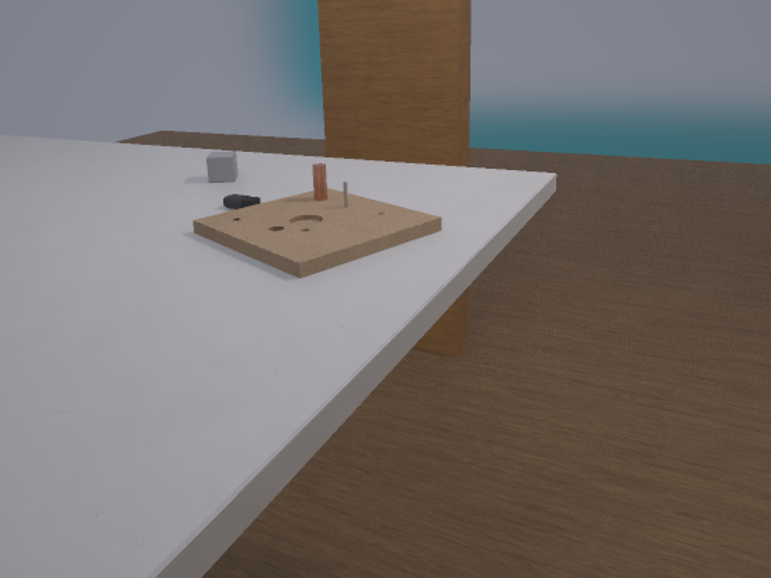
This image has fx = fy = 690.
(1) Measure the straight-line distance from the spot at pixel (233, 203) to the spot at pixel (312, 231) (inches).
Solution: 7.5
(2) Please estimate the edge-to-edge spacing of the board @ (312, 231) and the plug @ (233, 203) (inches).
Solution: 1.0
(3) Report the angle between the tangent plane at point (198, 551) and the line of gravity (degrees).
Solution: 0
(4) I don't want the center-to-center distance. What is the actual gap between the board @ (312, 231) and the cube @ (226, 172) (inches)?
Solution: 7.3
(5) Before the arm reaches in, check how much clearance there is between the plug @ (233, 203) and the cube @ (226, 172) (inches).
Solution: 5.2
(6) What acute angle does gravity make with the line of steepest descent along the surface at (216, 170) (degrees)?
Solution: 0
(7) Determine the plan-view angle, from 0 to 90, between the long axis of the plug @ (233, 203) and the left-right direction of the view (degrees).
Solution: 25
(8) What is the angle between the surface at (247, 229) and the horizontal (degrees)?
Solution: 0
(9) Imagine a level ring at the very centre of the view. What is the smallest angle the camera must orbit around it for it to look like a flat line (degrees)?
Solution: 23
